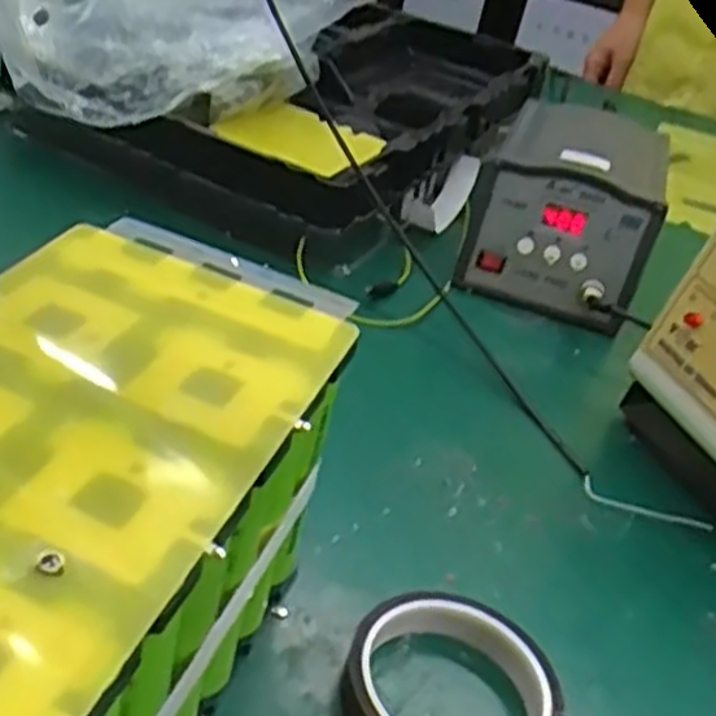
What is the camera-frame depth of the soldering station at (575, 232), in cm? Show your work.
Edges: (600, 109), (536, 312)
Actual size across the line of sight ≈ 17.1 cm
Size in the image = √((600 − 536)² + (312 − 109)²) = 213 px
Focal length ≈ 910 px
Depth = focal length × actual size / size in the image = 910 × 17.1 / 213 = 73.1 cm
